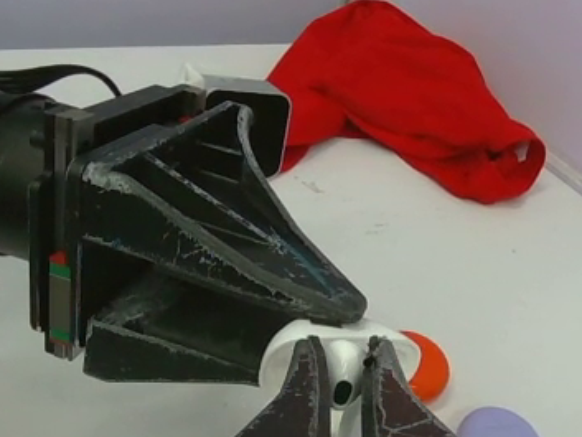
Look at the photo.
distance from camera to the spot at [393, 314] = 42 cm
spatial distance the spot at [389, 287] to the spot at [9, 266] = 24 cm
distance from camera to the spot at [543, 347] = 42 cm
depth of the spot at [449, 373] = 36 cm
